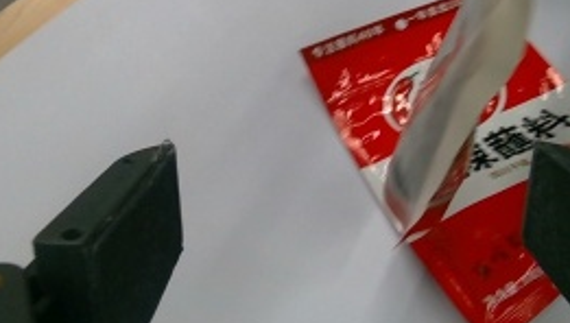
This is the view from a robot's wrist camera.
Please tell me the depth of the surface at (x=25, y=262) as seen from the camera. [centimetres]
It's roughly 29.2 centimetres from the lens.
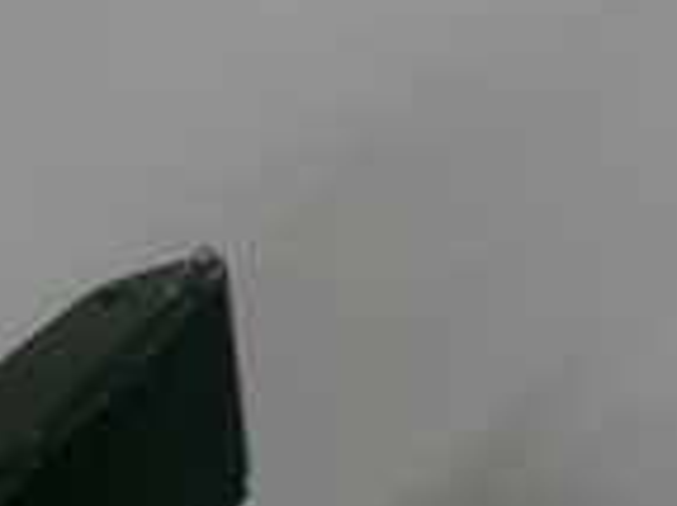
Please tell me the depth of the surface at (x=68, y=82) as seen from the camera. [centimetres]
It's roughly 18.7 centimetres from the lens.
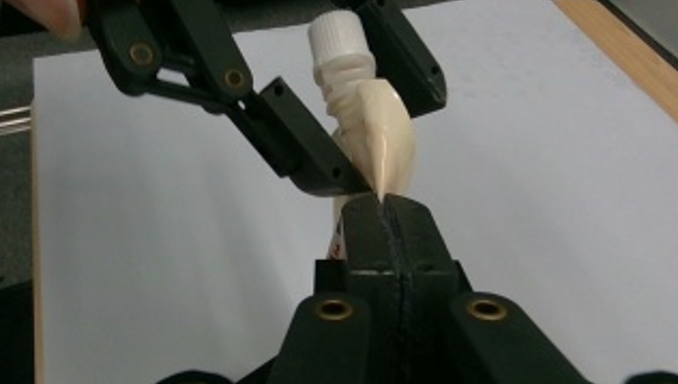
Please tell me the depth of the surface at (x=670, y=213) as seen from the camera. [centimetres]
It's roughly 34.0 centimetres from the lens.
